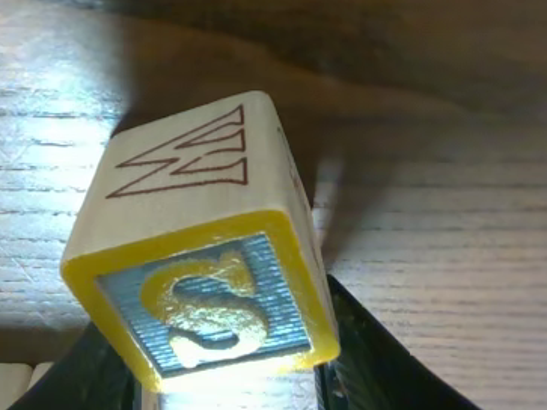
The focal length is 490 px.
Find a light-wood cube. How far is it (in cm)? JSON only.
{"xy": [195, 270], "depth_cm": 6.2}
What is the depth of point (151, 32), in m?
0.075
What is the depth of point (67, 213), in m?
0.095
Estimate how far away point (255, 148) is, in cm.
6.8
